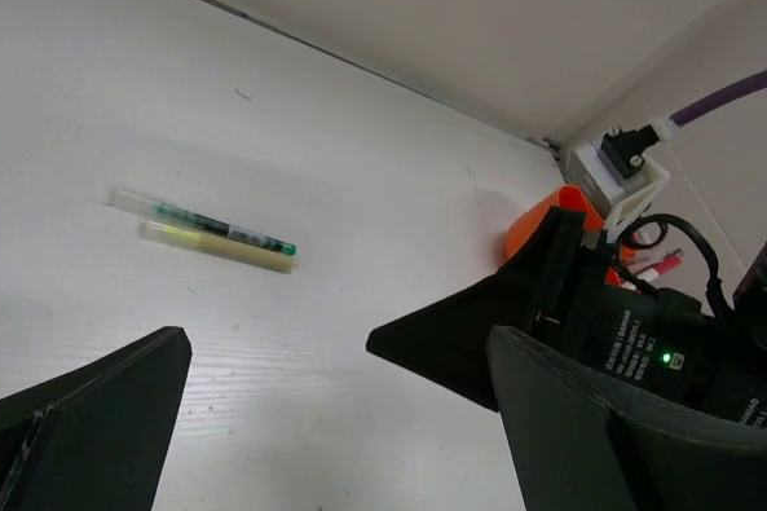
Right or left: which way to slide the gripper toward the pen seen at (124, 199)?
Left.
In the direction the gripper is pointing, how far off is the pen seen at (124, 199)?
Roughly 189 millimetres.
